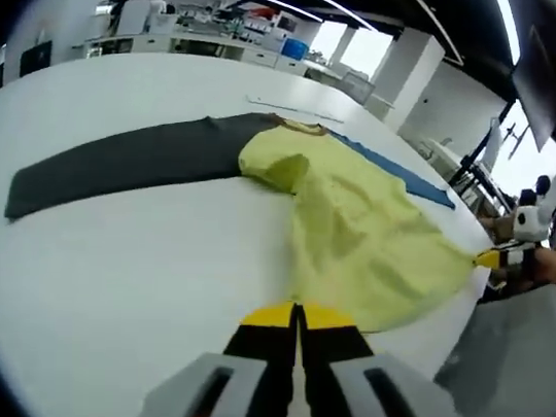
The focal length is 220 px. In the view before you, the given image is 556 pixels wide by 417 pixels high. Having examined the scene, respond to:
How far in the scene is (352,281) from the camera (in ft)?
0.594

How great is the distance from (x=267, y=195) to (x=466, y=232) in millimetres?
545

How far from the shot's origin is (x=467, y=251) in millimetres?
340

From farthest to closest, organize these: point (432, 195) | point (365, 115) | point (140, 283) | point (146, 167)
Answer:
point (365, 115) > point (432, 195) > point (146, 167) > point (140, 283)

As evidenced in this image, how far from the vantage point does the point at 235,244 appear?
0.185m

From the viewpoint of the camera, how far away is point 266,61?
200.6 cm

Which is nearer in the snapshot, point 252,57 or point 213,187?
point 213,187

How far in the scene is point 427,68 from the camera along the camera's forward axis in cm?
290.2

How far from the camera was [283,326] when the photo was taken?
0.272ft

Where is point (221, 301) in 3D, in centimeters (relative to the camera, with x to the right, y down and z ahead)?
(-4.2, 6.7, 14.6)

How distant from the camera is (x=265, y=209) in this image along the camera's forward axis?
0.740 ft

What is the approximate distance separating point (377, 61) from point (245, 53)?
4.125 m

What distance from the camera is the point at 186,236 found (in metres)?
0.173

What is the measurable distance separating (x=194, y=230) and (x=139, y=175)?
0.308ft

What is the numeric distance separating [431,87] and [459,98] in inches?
29.81

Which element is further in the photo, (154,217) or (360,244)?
(360,244)

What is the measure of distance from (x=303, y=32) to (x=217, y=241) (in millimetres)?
7488

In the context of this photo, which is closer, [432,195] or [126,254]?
[126,254]

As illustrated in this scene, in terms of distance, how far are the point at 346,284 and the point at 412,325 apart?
4.04 inches

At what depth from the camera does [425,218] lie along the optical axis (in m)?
0.337

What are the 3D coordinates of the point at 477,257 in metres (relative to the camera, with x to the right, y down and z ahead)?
(0.341, 0.085, 0.248)

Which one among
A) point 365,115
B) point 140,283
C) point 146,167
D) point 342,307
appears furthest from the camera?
point 365,115

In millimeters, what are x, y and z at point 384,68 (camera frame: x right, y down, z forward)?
(2156, -2964, 3439)
